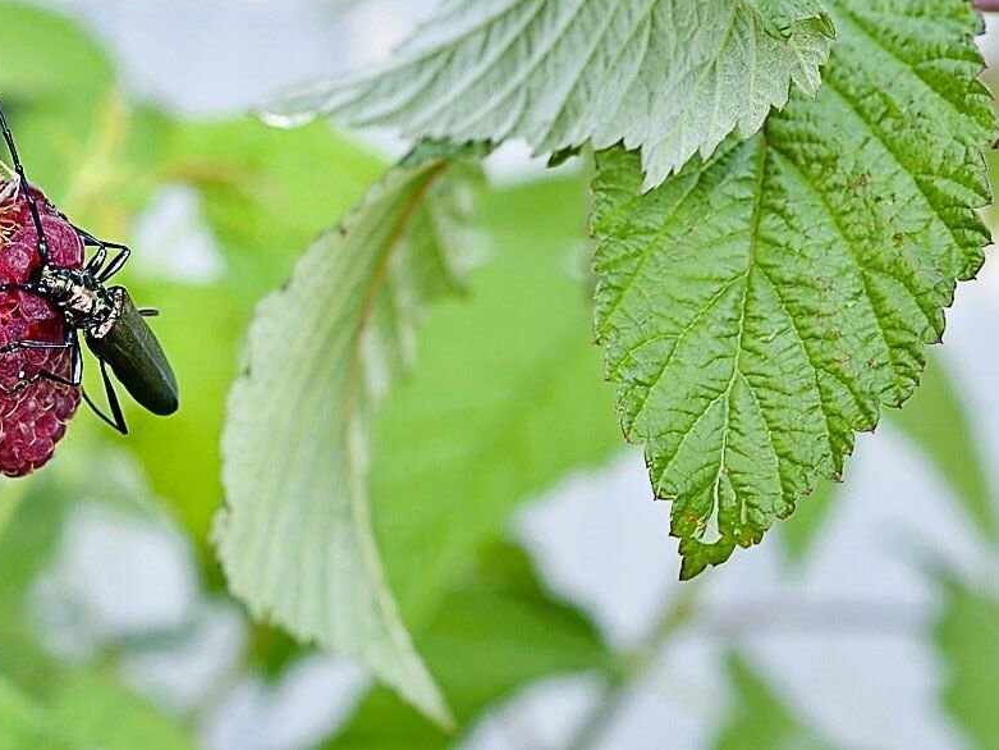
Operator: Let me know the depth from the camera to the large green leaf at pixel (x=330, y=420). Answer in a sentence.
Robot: The large green leaf at pixel (x=330, y=420) sits about 21.8 cm away.
